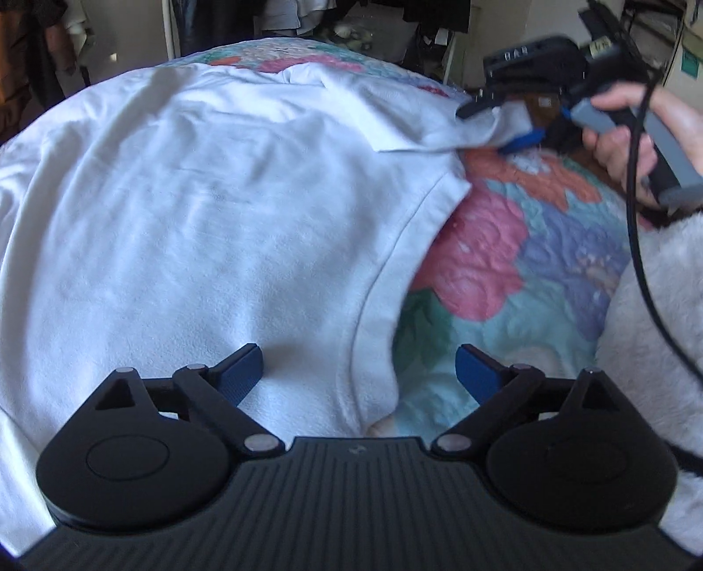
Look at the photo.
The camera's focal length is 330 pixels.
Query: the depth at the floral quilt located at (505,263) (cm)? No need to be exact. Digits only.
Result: 21
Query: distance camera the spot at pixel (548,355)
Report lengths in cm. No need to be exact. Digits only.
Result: 17
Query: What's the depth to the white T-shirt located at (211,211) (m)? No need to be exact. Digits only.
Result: 0.21
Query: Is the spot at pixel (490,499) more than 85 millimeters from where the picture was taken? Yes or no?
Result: no
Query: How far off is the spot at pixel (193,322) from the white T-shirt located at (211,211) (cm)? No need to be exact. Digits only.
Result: 9
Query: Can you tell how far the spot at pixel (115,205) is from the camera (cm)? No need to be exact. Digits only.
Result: 21
